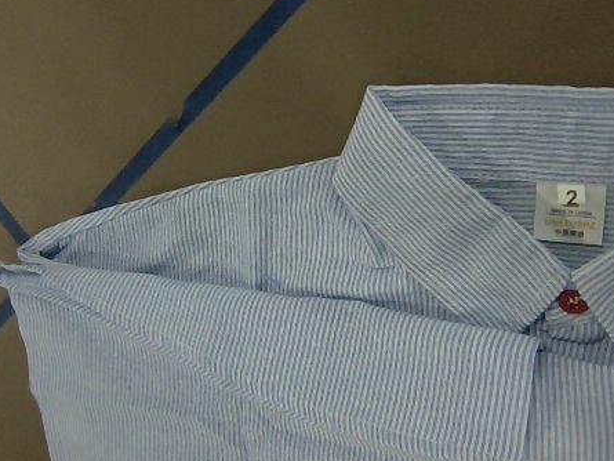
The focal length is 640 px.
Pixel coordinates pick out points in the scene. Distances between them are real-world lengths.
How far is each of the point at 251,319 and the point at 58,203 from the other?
0.13 meters

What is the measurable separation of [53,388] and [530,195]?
285mm

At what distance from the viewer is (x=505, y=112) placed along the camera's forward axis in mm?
246

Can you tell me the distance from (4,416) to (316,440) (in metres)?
0.22

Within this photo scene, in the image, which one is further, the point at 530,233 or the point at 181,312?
the point at 181,312

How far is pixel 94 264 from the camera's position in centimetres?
33.9

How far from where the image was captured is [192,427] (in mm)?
343

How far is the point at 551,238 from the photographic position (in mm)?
252

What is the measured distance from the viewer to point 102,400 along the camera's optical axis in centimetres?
36.2

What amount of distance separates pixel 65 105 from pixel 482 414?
0.25 metres

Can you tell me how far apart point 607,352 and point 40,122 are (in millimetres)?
292

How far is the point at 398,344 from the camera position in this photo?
0.919 feet

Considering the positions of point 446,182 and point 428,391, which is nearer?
point 446,182

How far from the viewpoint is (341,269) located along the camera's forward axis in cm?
28.2

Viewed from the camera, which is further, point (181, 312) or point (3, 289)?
point (3, 289)

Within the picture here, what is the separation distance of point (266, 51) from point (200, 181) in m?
0.07

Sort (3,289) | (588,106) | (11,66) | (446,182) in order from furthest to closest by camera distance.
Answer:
1. (3,289)
2. (11,66)
3. (446,182)
4. (588,106)

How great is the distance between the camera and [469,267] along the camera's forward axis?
0.26 metres

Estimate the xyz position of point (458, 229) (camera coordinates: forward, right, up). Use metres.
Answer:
(0.260, 0.062, 0.000)

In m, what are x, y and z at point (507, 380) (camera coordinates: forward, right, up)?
(0.260, 0.081, -0.061)

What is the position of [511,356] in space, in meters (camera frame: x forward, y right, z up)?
(0.259, 0.083, -0.051)

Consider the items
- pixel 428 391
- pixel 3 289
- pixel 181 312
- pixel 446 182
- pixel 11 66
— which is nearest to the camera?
pixel 446 182

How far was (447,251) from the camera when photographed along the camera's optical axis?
264mm
